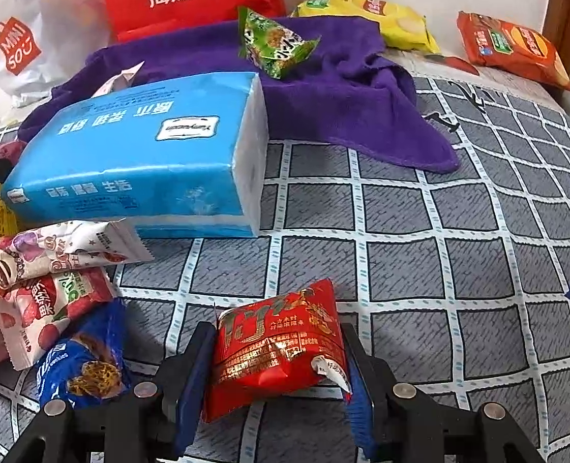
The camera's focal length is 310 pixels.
Question: Depth to pixel 517,79, please. (Unit: centimetres)
Answer: 30.4

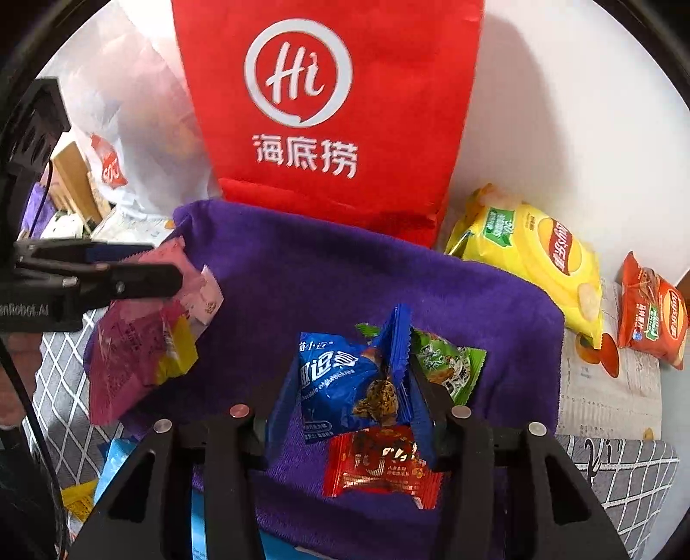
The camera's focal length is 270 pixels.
Question: Depth to pixel 566,379, please. (Unit: centimetres)
Answer: 16.4

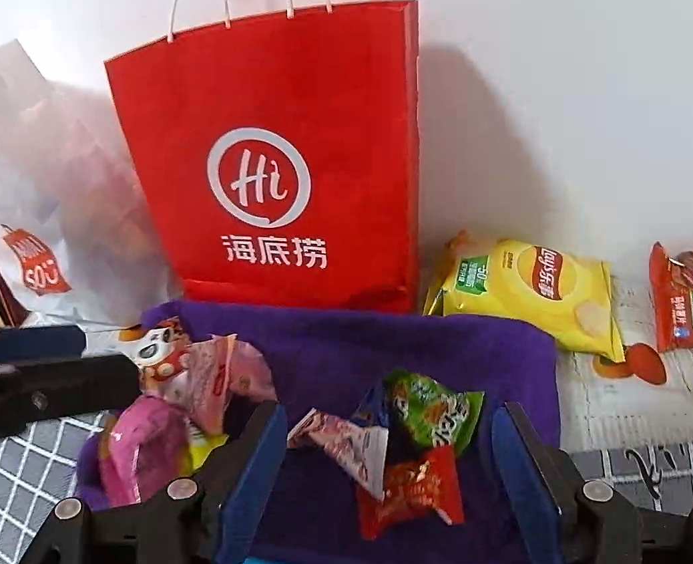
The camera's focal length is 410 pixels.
Question: Depth to pixel 322,405, please. (Unit: centimetres)
Answer: 31.4

